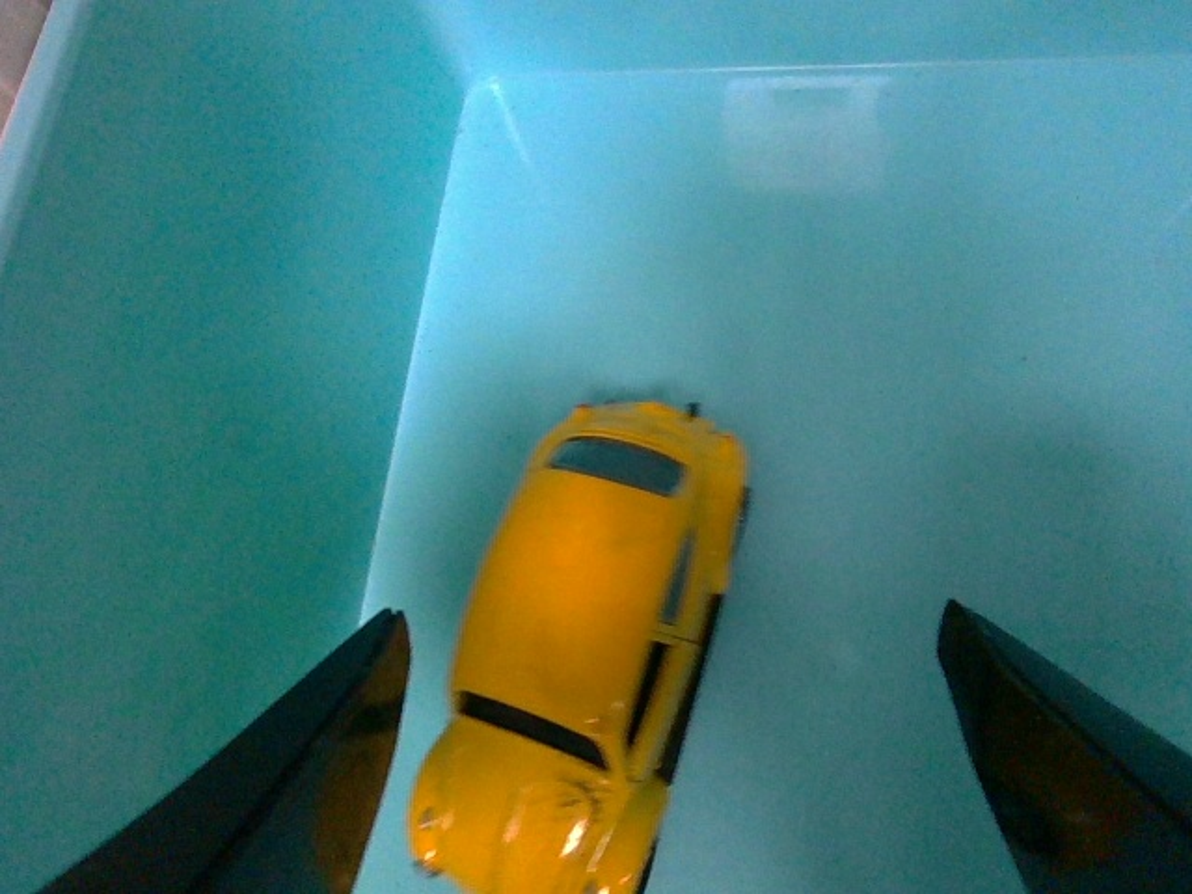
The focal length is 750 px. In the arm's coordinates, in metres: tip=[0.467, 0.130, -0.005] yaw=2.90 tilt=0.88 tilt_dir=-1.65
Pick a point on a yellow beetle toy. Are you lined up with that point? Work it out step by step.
Yellow beetle toy: pixel (587, 662)
Where the gripper would land if it went straight down: (675, 635)
Error right in the image ≈ -0.013 m
Error up in the image ≈ -0.005 m
Image right, in the arm's axes = (cos(yaw), sin(yaw)) = (cos(2.90), sin(2.90)) = (-0.971, 0.239)
Image up, in the arm's axes = (-sin(yaw), cos(yaw)) = (-0.239, -0.971)
Move = error right × image right + error up × image up = -0.013 × (-0.971, 0.239) + (-0.005) × (-0.239, -0.971) = (0.014, 0.002) m
Target = tip + move = (0.467, 0.130) + (0.014, 0.002) = (0.481, 0.132) m
Length of the move = √(0.014² + 0.002²) = 0.014 m
Lined up (within 0.02 m)? 0.014 < 0.02, so yes
